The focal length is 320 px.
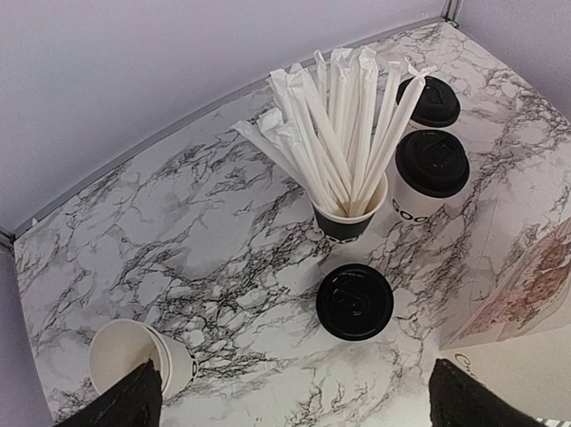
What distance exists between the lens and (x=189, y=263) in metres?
0.426

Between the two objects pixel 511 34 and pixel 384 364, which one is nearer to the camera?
pixel 384 364

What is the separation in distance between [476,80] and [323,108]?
476mm

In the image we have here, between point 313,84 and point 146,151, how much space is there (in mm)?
376

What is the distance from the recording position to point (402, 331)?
0.358m

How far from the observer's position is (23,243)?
1.557 feet

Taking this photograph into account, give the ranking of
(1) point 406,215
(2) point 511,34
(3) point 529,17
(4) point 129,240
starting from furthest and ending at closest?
(2) point 511,34
(3) point 529,17
(4) point 129,240
(1) point 406,215

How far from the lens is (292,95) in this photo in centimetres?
25.6

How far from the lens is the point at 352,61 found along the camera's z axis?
0.257 metres

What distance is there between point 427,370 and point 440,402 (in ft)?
1.016

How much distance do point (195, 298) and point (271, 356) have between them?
0.125 metres

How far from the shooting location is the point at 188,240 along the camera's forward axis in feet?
1.447

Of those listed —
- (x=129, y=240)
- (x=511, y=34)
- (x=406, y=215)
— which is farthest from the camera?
(x=511, y=34)

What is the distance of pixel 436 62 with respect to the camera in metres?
0.569

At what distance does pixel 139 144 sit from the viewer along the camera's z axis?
539 mm

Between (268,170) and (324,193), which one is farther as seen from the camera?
(268,170)

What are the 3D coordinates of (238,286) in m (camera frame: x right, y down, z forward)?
(-0.061, 0.094, 0.406)

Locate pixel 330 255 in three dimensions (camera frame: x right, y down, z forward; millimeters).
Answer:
(59, 54, 412)

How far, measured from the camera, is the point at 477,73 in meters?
0.550

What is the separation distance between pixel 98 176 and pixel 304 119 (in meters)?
0.434

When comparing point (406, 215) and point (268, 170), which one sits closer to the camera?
point (406, 215)

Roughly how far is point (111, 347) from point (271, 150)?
0.822 feet

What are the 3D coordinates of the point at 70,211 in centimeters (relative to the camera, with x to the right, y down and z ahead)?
(-38.8, -0.5, 49.1)
